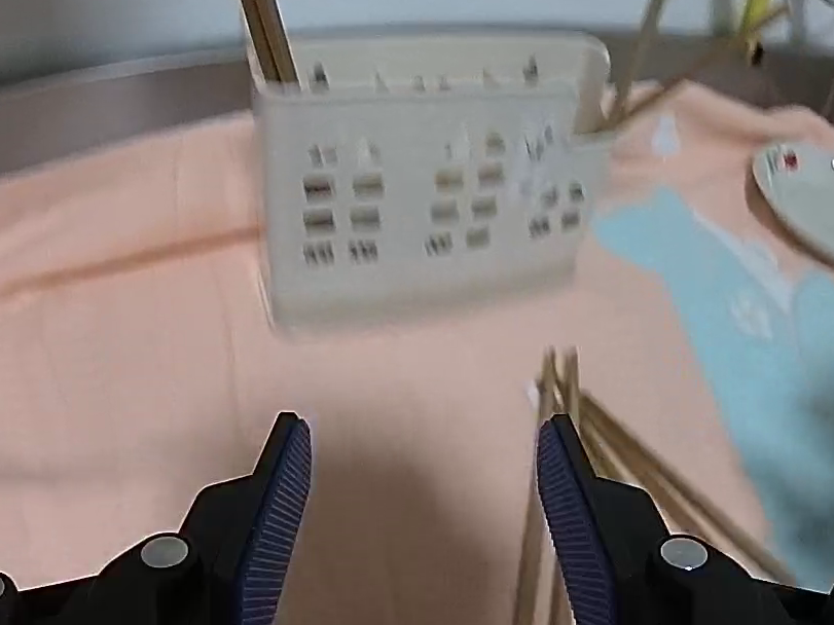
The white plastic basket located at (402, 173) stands 5.6 inches high.
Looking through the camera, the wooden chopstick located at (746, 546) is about 10.2 inches away.
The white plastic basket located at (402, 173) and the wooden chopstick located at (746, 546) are 9.7 inches apart.
